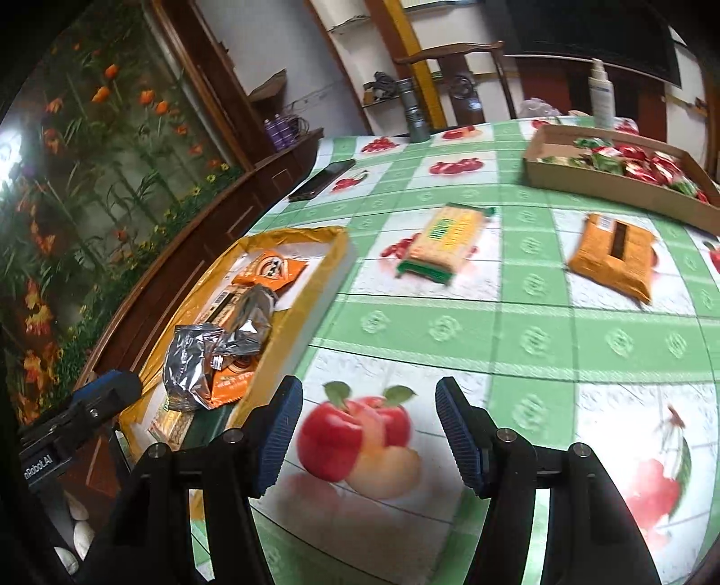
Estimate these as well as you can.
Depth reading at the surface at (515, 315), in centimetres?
Somewhere near 18.1 cm.

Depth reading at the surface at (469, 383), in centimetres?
Somewhere near 16.2 cm.

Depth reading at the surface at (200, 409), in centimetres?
Somewhere near 21.4 cm.

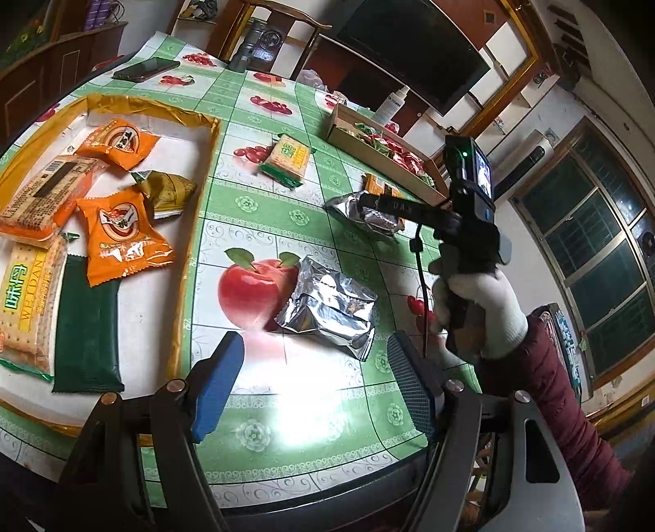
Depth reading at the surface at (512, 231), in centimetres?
Somewhere near 223.0 cm.

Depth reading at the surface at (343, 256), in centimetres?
Somewhere near 26.6 cm.

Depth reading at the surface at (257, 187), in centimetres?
Somewhere near 25.9 cm.

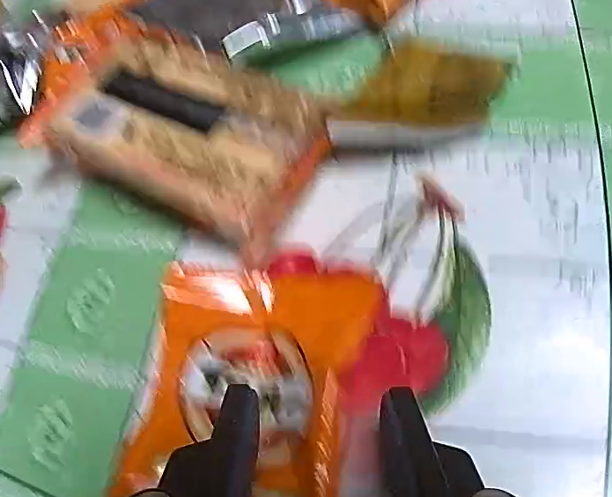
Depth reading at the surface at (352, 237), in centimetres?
Somewhere near 16.8 cm.

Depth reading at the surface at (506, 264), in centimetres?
Somewhere near 14.9 cm.

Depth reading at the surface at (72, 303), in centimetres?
Somewhere near 18.7 cm.

